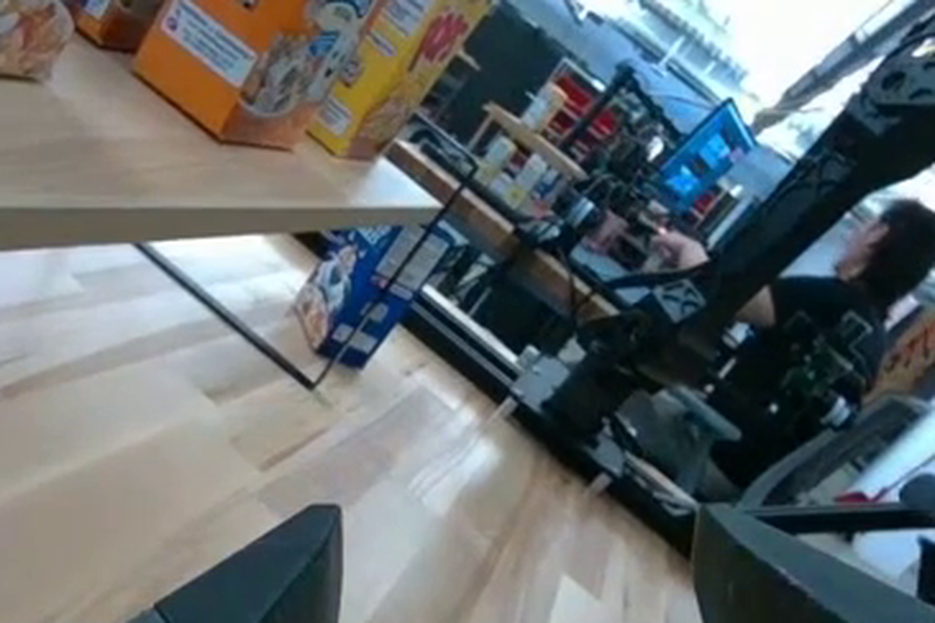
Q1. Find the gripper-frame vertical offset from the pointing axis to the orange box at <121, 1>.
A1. Up 8.9 cm.

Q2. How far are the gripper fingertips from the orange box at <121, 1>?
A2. Around 27.0 cm.

